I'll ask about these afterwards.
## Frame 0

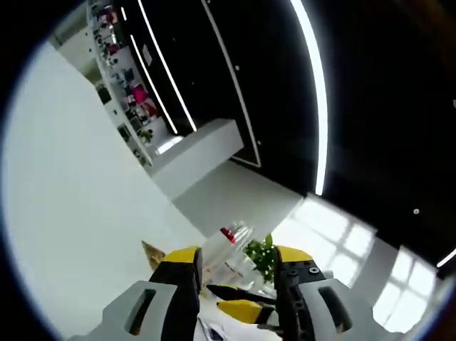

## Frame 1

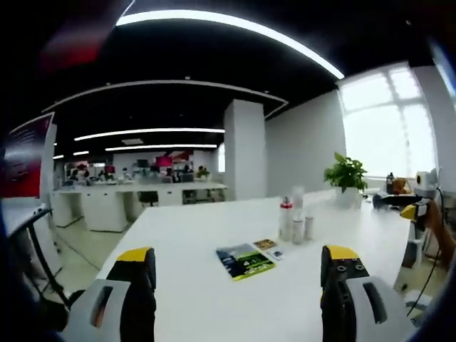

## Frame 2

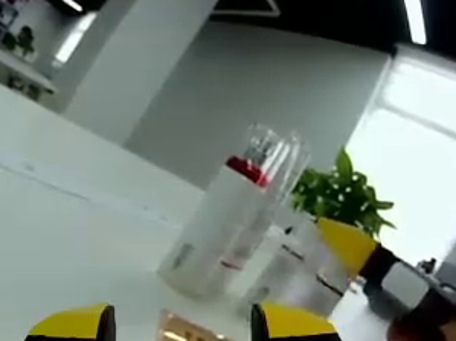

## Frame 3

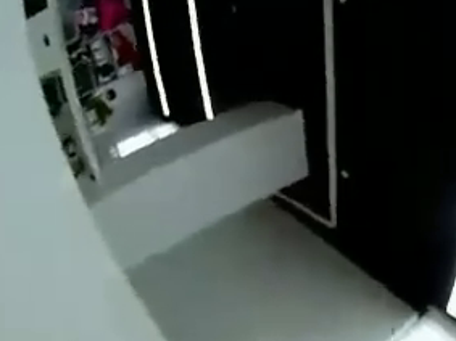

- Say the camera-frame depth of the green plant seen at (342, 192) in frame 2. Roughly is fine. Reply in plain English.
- The camera sees the green plant seen at (342, 192) in frame 2 at a depth of 3 feet.
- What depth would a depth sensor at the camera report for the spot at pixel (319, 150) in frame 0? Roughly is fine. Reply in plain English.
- The spot at pixel (319, 150) in frame 0 appears at a camera distance of 6 feet.
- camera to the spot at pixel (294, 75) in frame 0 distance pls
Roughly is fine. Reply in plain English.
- The distance from the camera to the spot at pixel (294, 75) in frame 0 comes out to 5 feet.
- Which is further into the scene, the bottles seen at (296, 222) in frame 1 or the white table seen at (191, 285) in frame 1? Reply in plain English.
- Out of the bottles seen at (296, 222) in frame 1 and the white table seen at (191, 285) in frame 1, the one further from the camera is the bottles.
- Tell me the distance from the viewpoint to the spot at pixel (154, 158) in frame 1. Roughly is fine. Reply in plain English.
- The image puts the spot at pixel (154, 158) in frame 1 at a depth of 16 feet.
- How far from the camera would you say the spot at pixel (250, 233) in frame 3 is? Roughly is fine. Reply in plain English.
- From the lens, the spot at pixel (250, 233) in frame 3 is about 13 feet away.
